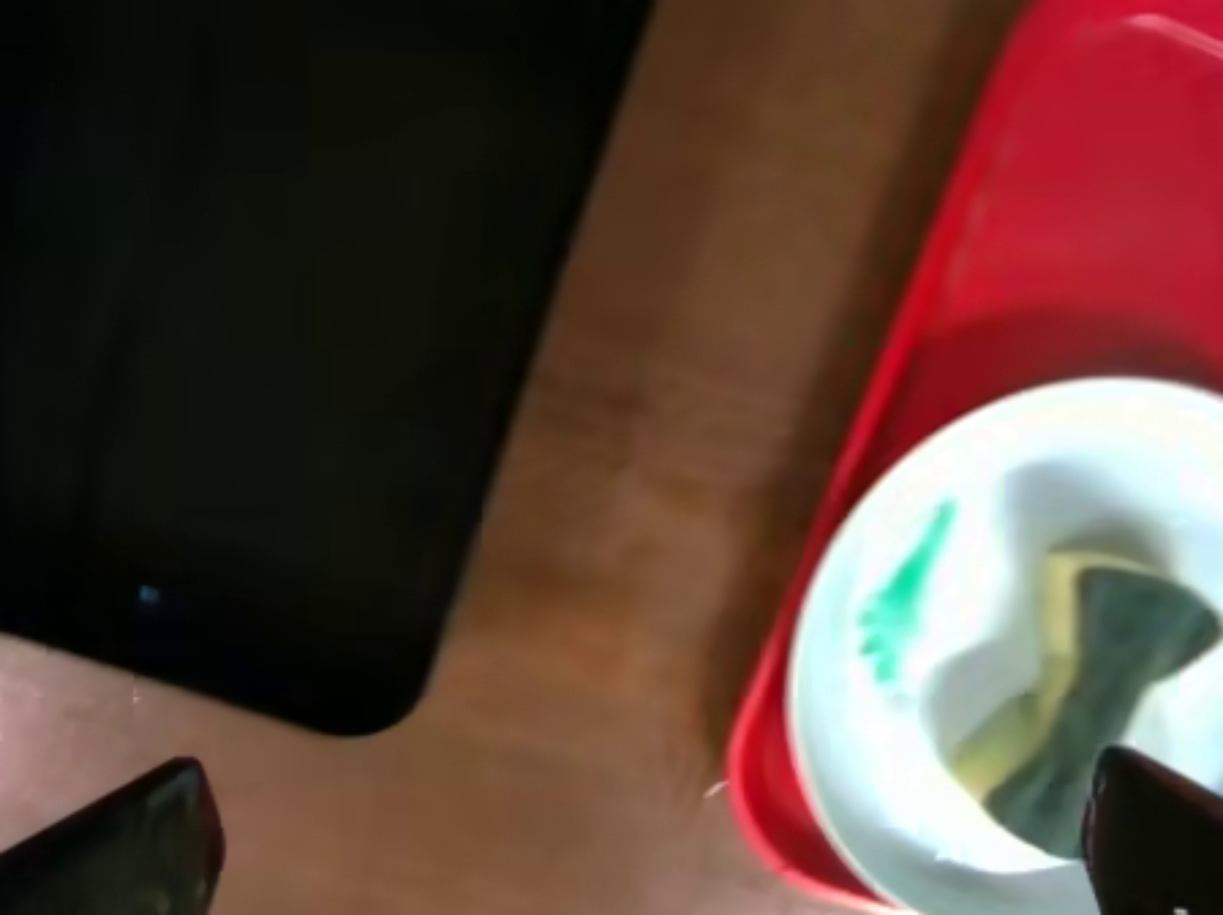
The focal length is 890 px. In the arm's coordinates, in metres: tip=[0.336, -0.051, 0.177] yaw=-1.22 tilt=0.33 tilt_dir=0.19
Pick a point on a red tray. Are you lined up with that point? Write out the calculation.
Red tray: at (1197, 126)
Where the gripper would land: (622, 523)
Error right in the image ≈ 0.175 m
Error up in the image ≈ 0.123 m
Image right, in the arm's axes = (cos(yaw), sin(yaw)) = (cos(-1.22), sin(-1.22)) = (0.344, -0.939)
Image up, in the arm's axes = (-sin(yaw), cos(yaw)) = (0.939, 0.344)
Move = error right × image right + error up × image up = 0.175 × (0.344, -0.939) + 0.123 × (0.939, 0.344) = (0.176, -0.122) m
New position = tip + move = (0.336, -0.051) + (0.176, -0.122) = (0.512, -0.173) m
Distance to move = √(0.176² + (-0.122)²) = 0.214 m
Lined up (within 0.02 m)? 0.214 ≥ 0.02, so no
